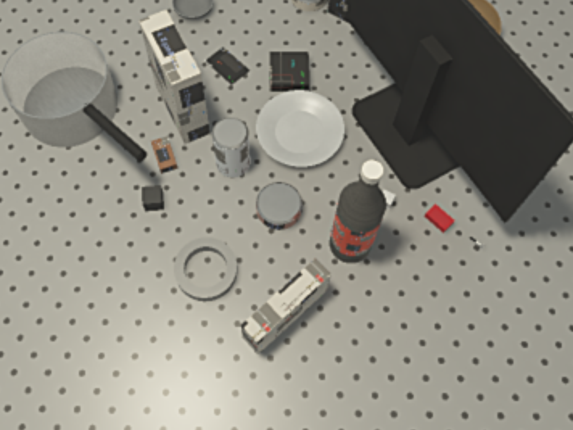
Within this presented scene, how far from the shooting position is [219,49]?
4.640ft

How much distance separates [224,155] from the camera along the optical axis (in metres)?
1.212

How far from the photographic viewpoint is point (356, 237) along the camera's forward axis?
1.117m

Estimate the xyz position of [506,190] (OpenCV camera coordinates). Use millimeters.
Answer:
(363, -42, 1135)

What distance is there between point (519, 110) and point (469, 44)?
126 millimetres

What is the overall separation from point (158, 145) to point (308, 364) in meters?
0.496

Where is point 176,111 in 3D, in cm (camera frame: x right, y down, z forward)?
(-20.4, -19.1, 123.0)

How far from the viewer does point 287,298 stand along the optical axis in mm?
1111

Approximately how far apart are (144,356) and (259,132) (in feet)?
1.540

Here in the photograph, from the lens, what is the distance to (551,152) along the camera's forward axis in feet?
3.201

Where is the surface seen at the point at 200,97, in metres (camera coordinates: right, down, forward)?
(-0.156, -0.213, 1.202)

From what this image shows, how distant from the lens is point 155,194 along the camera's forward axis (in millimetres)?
1240

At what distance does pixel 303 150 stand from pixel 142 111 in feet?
1.107

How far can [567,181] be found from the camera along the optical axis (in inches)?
51.67

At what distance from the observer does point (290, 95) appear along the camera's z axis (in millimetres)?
1352

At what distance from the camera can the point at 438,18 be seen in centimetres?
106.0
